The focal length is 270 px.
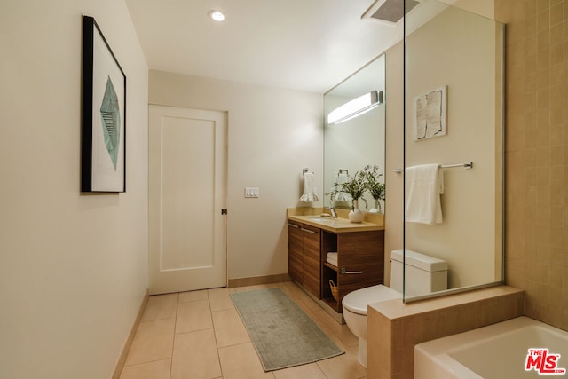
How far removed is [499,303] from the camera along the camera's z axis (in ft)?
4.67

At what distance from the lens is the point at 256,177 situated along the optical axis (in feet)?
10.8

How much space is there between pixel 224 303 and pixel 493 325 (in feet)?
7.42

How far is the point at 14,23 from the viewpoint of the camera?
2.39 feet

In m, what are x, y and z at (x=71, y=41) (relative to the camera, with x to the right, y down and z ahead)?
(-0.84, -0.59, 1.06)

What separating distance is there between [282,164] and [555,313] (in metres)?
2.65

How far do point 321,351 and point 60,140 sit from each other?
6.53 feet

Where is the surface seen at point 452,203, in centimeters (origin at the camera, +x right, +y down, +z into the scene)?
(104, 9, 166)

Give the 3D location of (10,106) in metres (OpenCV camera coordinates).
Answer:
(-0.72, -0.22, 0.70)

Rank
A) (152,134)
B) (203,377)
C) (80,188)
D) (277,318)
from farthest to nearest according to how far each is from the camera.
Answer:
(152,134) → (277,318) → (203,377) → (80,188)

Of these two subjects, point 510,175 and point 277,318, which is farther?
point 277,318

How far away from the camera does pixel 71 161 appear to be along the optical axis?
1064 mm

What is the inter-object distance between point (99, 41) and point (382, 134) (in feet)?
7.31

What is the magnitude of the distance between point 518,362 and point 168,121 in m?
3.40

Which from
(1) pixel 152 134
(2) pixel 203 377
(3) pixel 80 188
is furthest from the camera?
(1) pixel 152 134

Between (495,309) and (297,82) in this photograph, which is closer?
(495,309)

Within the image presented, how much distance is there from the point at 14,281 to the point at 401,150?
244 cm

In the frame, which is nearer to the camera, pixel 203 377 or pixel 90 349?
pixel 90 349

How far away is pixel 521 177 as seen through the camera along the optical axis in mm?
1490

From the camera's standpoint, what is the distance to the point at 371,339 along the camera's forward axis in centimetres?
131

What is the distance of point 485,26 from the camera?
1.59 meters

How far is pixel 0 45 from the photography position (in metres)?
0.67

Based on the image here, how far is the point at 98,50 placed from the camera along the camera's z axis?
50.1 inches
